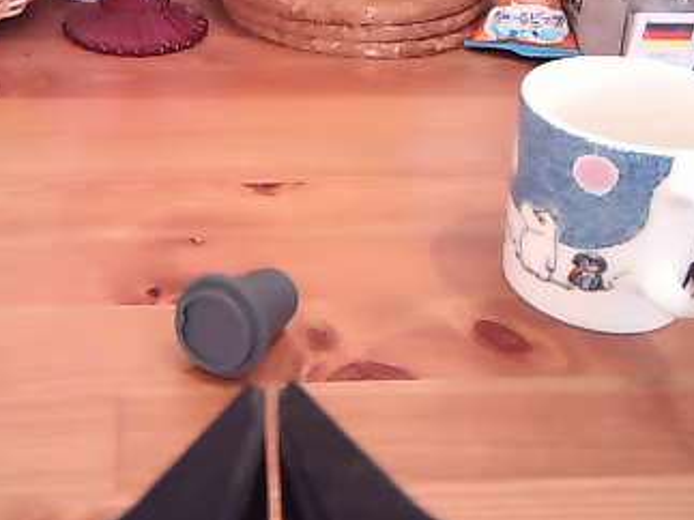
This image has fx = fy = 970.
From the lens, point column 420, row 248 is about 43.8 centimeters away.
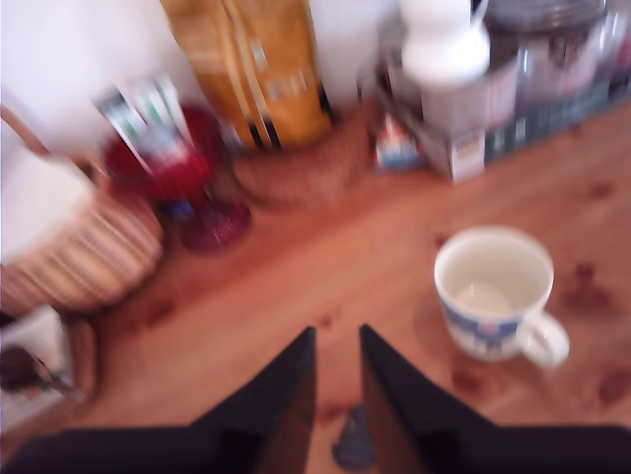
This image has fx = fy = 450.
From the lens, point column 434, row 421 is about 7.9 centimeters away.
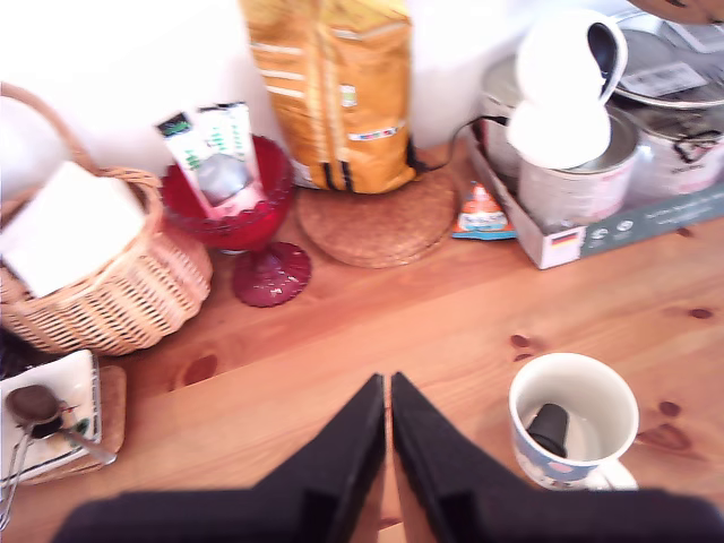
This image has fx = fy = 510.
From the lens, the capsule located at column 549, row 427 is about 41.1 centimeters away.
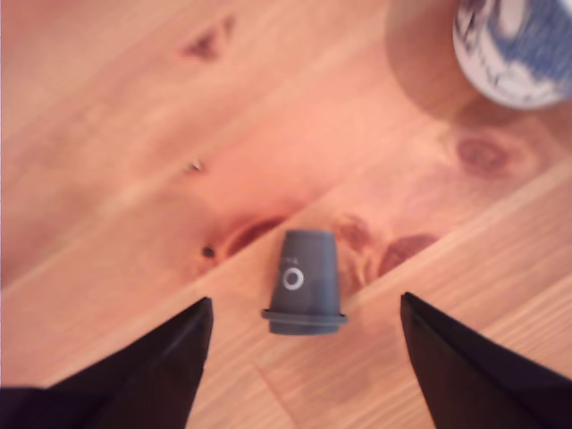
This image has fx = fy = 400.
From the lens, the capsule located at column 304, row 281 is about 19.1 centimeters away.
